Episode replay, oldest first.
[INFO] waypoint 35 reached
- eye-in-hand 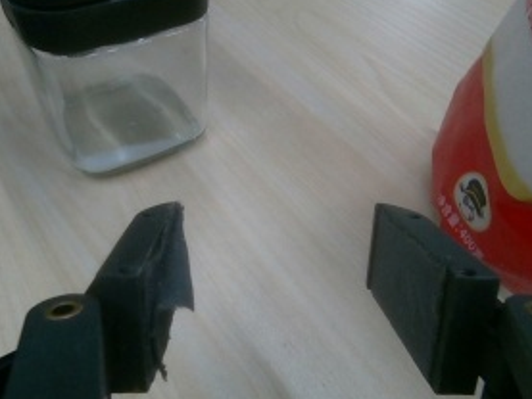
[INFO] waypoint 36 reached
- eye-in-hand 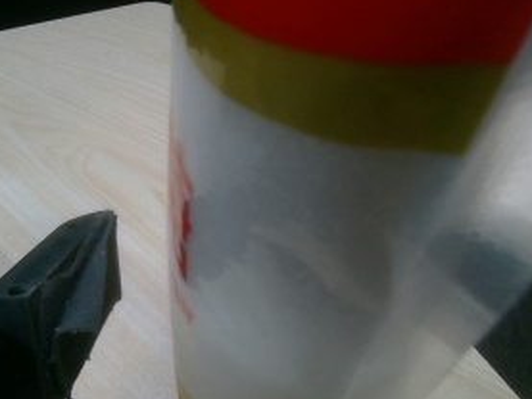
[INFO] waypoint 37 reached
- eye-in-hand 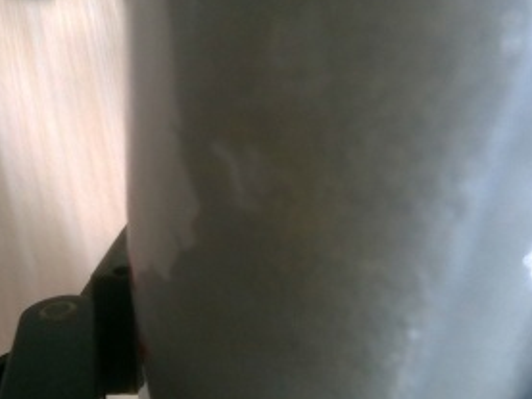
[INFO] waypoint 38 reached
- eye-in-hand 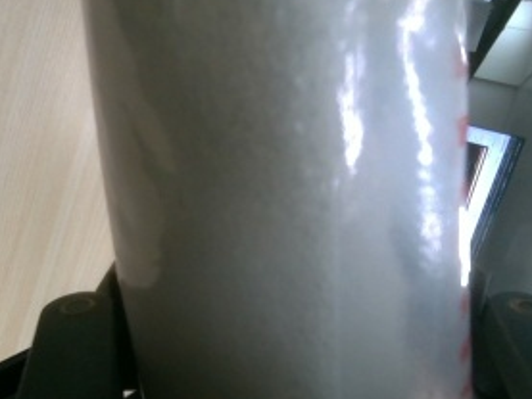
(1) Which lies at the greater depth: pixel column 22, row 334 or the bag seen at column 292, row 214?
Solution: Pixel column 22, row 334.
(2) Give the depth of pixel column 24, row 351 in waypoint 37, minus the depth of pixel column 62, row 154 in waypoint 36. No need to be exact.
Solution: -23 centimeters.
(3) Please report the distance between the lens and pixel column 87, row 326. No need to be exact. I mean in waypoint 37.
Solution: 6 centimeters.
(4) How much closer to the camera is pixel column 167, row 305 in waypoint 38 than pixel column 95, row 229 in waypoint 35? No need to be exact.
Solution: 11 centimeters.
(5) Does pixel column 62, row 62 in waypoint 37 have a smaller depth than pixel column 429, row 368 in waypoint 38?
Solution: No.
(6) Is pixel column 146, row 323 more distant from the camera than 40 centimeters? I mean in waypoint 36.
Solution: No.
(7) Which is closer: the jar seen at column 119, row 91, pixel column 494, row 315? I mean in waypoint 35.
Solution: Pixel column 494, row 315.
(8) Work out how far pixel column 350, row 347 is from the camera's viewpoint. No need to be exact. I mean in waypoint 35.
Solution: 16 centimeters.
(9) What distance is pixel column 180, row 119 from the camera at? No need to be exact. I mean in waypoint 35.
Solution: 19 centimeters.
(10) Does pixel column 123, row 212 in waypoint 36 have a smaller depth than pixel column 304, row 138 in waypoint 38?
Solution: No.
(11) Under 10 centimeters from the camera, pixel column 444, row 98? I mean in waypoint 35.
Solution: No.
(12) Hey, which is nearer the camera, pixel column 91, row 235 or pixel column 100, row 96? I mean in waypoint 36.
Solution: Pixel column 91, row 235.
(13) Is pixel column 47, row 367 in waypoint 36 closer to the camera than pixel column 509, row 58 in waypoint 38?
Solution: Yes.
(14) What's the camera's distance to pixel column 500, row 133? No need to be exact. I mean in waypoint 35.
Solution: 15 centimeters.
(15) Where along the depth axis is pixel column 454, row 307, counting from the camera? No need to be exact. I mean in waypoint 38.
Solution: 7 centimeters.
